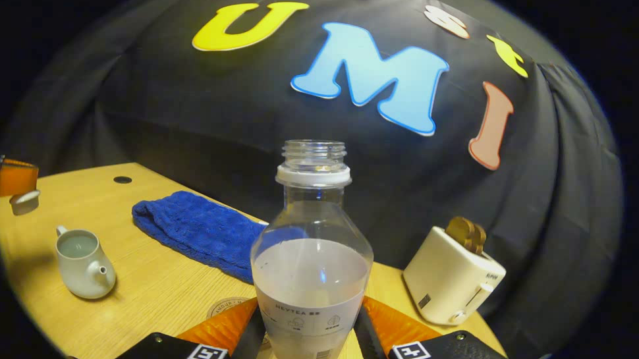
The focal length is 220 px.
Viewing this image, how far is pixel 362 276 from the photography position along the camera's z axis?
2.91 inches

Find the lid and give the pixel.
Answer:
(24, 201)

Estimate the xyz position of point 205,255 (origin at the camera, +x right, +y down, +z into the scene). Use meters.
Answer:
(-0.170, 0.123, 0.261)

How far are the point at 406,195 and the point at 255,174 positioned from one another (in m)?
0.358

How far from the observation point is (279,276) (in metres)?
0.068

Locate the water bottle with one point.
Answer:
(311, 274)

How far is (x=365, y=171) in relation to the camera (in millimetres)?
455

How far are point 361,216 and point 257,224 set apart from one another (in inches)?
9.25

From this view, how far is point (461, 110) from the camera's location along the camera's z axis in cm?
41.0

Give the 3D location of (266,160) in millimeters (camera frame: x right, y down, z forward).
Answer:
(-121, -52, 472)

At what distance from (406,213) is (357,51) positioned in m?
0.461

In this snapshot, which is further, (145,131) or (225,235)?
(145,131)

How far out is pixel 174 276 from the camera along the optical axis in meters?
0.201

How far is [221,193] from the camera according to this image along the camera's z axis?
19.70 inches

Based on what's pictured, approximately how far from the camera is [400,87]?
1.373ft

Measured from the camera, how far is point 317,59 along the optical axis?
0.423 metres

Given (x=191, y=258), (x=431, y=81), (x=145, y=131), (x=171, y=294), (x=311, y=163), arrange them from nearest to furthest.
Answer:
(x=311, y=163) < (x=171, y=294) < (x=191, y=258) < (x=431, y=81) < (x=145, y=131)

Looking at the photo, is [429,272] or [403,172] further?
[403,172]

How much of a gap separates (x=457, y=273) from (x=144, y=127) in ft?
2.820
